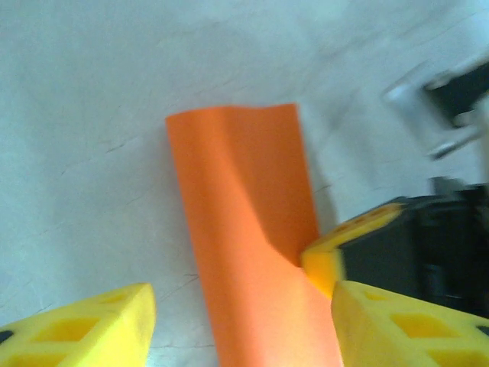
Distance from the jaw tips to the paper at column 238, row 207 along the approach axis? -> The paper at column 238, row 207 is 7.6 centimeters ahead.
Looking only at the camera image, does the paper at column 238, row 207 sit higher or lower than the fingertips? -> The paper at column 238, row 207 is higher in the camera image.
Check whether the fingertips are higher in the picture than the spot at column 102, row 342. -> Yes.
